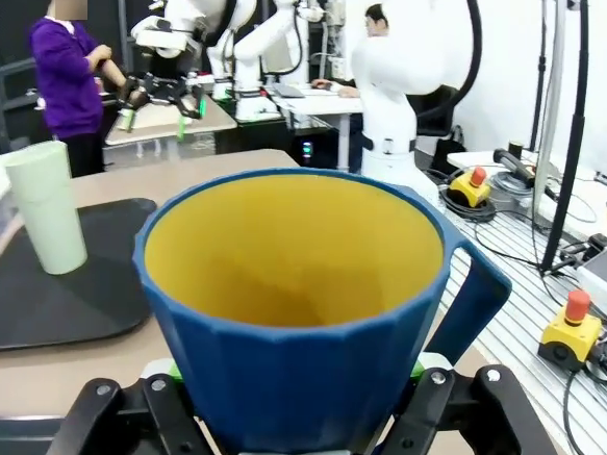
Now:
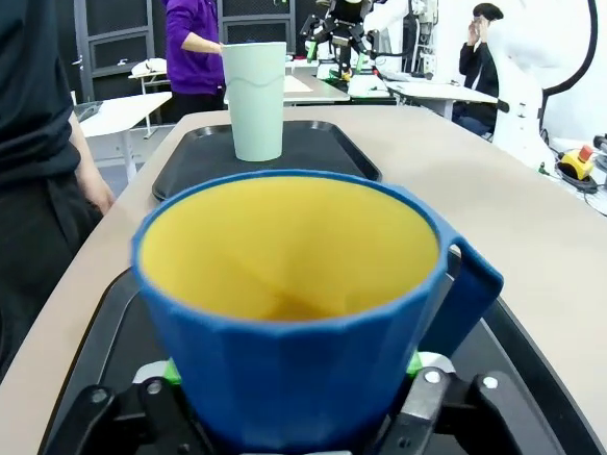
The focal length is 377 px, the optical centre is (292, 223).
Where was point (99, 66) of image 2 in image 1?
[9, 97]
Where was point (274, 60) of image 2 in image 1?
[51, 174]
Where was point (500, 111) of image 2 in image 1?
[364, 149]
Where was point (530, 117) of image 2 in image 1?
[399, 152]
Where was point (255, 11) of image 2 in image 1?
hidden
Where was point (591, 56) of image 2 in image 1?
[476, 70]
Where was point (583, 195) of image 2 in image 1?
[474, 227]
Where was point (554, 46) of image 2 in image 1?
[423, 69]
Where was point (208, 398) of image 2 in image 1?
on the gripper
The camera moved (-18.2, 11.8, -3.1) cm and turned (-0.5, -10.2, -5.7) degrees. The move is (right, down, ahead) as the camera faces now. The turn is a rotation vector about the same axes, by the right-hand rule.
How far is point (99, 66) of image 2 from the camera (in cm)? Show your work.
Match in image 1: (9, 97)
Lens distortion: too large to triangulate
Depth ≈ 401.9 cm
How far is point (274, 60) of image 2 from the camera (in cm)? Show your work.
Match in image 1: (51, 174)
Lens distortion: too large to triangulate
Depth ≈ 44.5 cm
